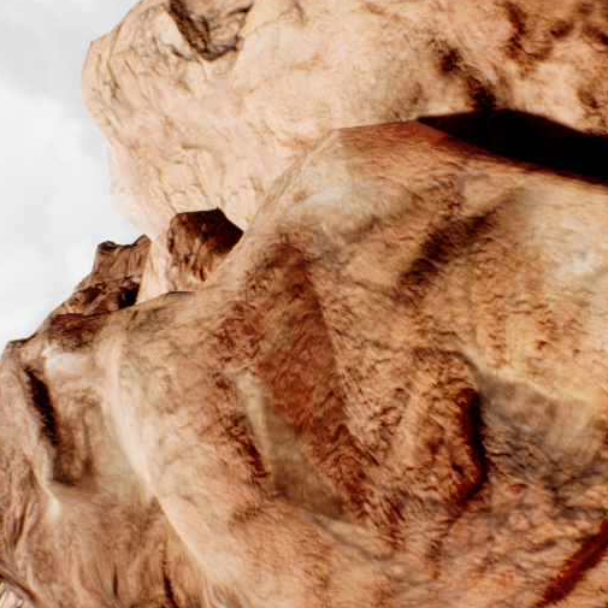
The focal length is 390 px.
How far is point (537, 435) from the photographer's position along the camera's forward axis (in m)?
4.03

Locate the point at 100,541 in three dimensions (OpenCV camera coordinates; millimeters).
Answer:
(-3758, 4376, 7387)

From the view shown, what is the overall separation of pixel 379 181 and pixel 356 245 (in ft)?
2.94

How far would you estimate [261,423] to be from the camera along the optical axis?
4.85 meters

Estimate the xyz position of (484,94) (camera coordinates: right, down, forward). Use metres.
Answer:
(2.68, -3.11, 5.53)

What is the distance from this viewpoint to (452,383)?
176 inches

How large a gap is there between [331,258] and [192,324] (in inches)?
87.3

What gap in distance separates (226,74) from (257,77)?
1.23 m

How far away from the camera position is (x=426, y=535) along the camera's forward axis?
4269mm

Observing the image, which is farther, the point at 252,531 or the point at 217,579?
the point at 217,579

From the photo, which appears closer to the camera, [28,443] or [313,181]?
[313,181]

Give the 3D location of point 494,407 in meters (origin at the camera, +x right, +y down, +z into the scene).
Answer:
(2.09, 1.13, 4.22)

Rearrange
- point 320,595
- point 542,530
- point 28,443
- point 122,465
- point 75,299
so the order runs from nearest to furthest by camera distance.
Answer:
point 542,530
point 320,595
point 122,465
point 28,443
point 75,299

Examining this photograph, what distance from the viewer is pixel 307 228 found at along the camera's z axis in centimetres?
537

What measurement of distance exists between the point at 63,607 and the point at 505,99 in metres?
13.5

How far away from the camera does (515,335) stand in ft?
14.1

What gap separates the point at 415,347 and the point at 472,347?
2.12 ft

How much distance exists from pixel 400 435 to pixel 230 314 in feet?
9.05

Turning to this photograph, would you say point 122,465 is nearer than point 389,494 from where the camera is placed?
No

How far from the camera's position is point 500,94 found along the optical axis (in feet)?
18.2

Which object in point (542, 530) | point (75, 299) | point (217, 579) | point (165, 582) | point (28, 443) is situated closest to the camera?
point (542, 530)

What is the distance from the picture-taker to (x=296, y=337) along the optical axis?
17.5ft

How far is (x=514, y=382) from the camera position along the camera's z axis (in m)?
4.18
